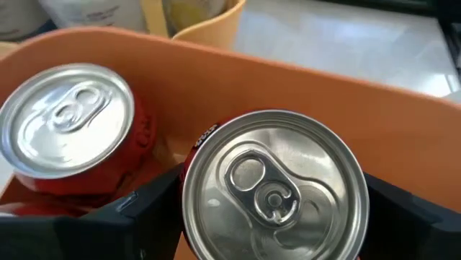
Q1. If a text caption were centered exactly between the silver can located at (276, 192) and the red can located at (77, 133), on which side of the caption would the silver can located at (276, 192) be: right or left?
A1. Right

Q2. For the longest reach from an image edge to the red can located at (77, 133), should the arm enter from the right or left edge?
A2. Right

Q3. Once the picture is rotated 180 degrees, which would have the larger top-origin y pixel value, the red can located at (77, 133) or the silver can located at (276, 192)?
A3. The red can

